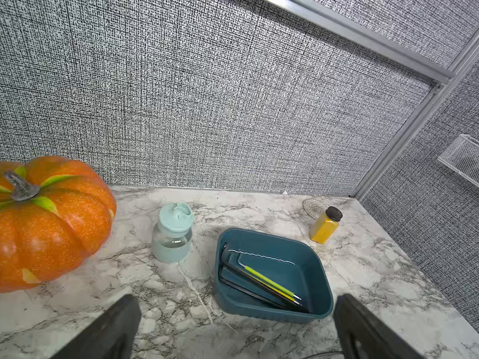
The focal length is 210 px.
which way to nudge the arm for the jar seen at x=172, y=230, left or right Easy: left.
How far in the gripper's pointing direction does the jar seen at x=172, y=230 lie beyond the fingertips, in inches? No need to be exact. Roughly 9 in.
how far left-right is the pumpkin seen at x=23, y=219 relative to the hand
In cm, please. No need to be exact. 28 cm to the left, approximately.
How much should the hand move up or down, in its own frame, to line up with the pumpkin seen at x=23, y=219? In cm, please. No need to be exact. It's 7 cm down.
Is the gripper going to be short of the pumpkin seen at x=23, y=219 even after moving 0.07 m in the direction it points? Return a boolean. True
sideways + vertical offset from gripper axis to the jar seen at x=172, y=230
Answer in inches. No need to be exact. Shift 4 in to the left and 6 in down.
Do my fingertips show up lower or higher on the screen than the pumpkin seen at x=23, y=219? In the image, the fingertips appear lower than the pumpkin seen at x=23, y=219.
